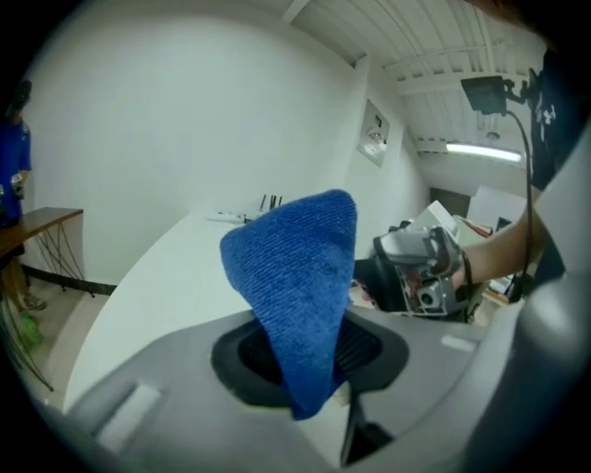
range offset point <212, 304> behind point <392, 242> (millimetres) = 134
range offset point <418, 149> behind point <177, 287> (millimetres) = 1758
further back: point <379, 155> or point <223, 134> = point <379, 155>
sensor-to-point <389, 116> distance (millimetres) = 1103
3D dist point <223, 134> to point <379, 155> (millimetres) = 1419
